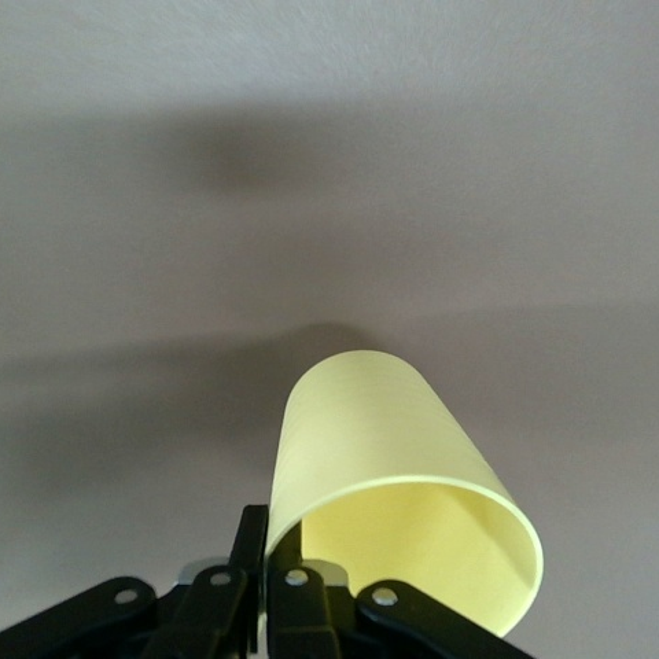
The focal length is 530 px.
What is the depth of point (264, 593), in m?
0.131
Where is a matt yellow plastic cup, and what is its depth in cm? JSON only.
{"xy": [400, 511], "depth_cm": 22.0}
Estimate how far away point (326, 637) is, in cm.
9.1
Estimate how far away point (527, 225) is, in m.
0.214
